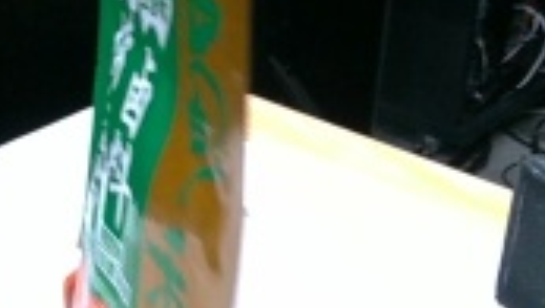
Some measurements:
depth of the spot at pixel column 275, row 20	1.53 m
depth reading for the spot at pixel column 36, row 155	0.52 m
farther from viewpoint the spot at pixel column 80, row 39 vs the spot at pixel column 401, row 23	The spot at pixel column 401, row 23
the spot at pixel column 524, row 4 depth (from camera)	1.81 m
